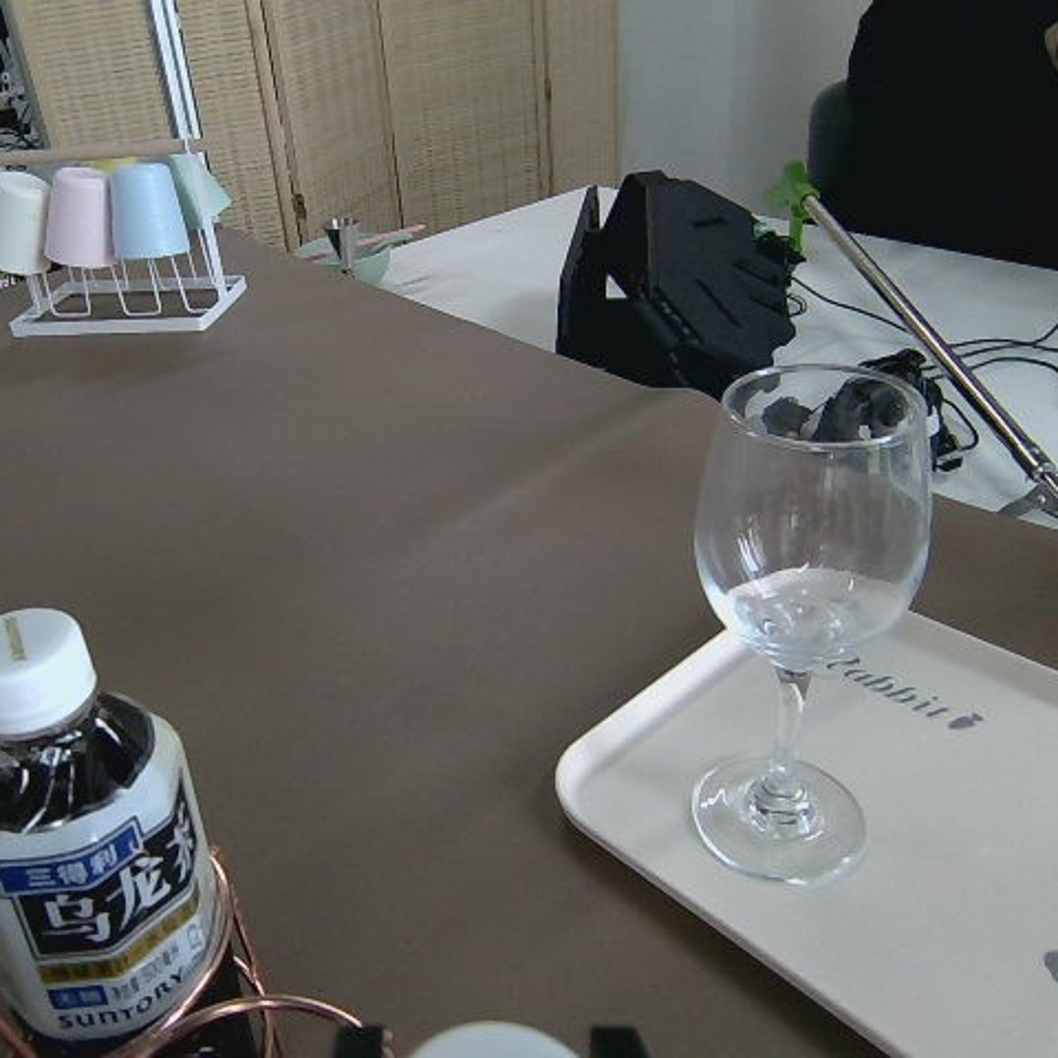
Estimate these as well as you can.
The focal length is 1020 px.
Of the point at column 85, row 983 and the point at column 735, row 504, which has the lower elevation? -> The point at column 85, row 983
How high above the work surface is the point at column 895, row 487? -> 17.9 cm
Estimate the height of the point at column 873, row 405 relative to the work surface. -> 19.1 cm
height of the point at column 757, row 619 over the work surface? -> 13.0 cm
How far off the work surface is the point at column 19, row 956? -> 14.4 cm
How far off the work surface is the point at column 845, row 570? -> 15.2 cm
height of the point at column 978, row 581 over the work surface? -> 0.0 cm
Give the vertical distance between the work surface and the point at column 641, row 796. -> 0.0 cm
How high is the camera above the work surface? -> 35.9 cm
